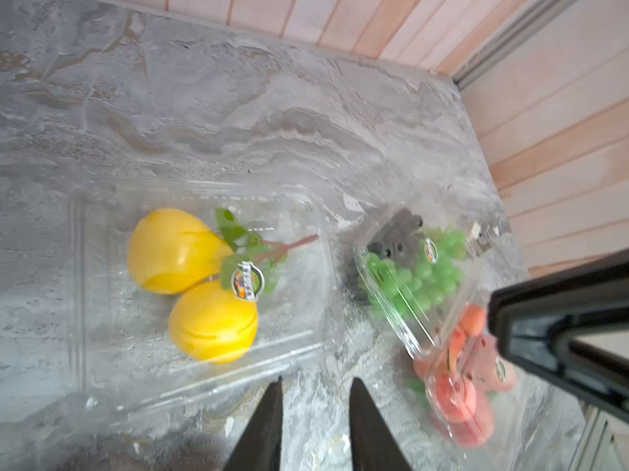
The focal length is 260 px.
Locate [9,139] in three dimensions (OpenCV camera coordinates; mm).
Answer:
(-219, -65, 191)

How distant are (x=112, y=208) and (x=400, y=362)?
1.062 feet

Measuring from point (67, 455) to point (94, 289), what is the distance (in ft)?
0.318

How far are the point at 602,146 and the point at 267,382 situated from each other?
26.48 inches

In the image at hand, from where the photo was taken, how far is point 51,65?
0.712 feet

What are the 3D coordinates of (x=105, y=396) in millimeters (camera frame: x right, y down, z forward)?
(-143, 103, 179)

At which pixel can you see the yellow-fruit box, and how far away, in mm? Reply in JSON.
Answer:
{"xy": [108, 325], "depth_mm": 190}

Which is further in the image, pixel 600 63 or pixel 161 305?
pixel 600 63

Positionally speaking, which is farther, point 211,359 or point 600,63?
point 600,63

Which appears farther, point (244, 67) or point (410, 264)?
point (244, 67)

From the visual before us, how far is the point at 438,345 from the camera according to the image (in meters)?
0.270

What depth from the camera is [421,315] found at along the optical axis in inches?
10.71

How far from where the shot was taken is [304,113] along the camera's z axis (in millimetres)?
339

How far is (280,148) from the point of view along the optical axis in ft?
1.007

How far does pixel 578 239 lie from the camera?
52.3 cm

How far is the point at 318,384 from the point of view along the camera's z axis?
0.254 metres

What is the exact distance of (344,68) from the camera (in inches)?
15.97

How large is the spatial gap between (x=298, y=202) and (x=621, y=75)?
59.9 centimetres
